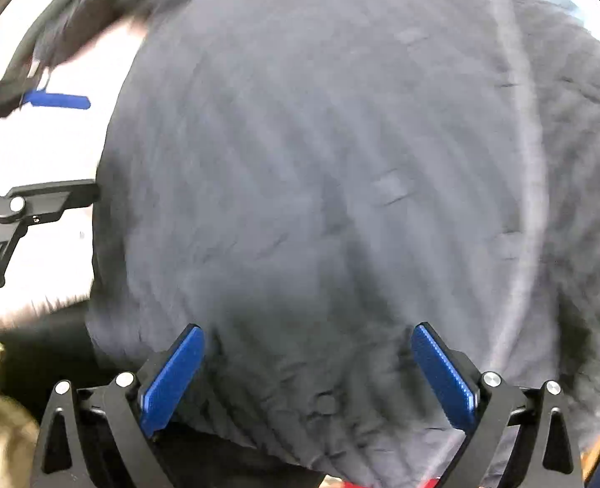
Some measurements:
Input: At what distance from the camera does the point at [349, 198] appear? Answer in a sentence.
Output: Looking through the camera, the point at [349, 198] is about 15.1 centimetres away.
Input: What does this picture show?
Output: A large piece of dark grey quilted fabric fills most of the view, with black gripper jaws that have blue pads at the bottom and left edges.
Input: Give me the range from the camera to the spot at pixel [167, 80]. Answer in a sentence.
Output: From where the picture was taken, the spot at pixel [167, 80] is about 16.6 centimetres away.
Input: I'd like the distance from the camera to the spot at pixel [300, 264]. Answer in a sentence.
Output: Along the camera's viewing axis, the spot at pixel [300, 264] is 15.5 centimetres out.
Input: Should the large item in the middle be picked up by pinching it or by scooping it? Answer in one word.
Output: Pinching
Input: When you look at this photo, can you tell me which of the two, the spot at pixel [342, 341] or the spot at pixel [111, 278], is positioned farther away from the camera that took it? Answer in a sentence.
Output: Between the spot at pixel [342, 341] and the spot at pixel [111, 278], the one lying at greater depth is the spot at pixel [111, 278].
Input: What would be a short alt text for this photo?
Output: Robot grippers near dark quilted fabric
